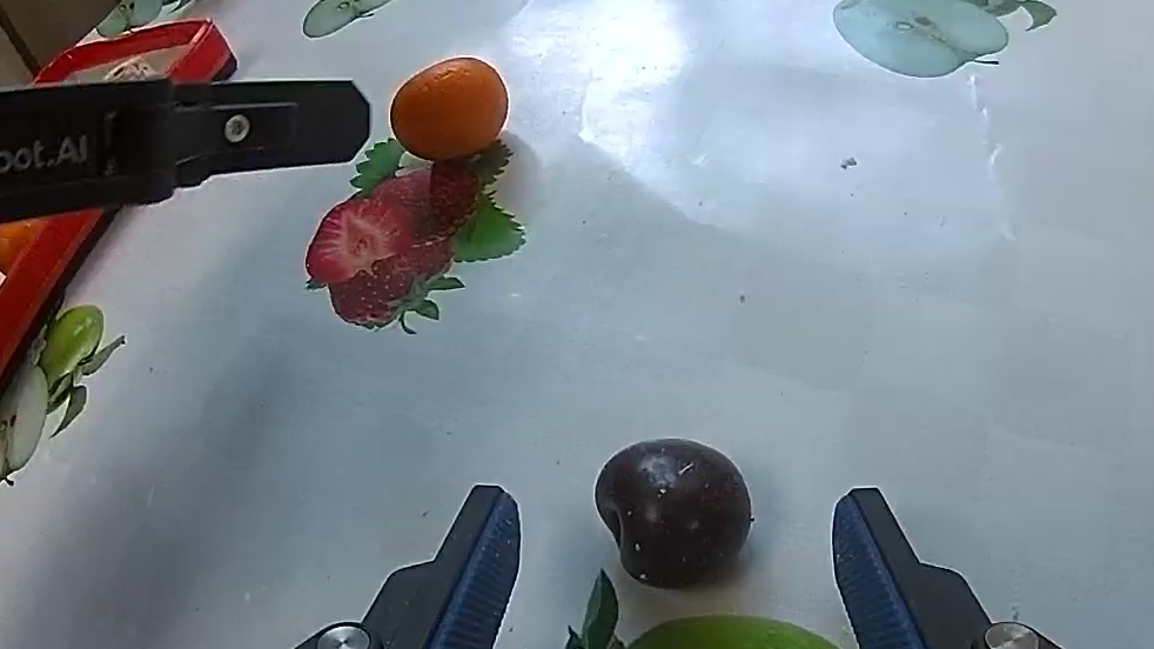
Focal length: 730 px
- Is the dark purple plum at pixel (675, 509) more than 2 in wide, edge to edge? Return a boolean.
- false
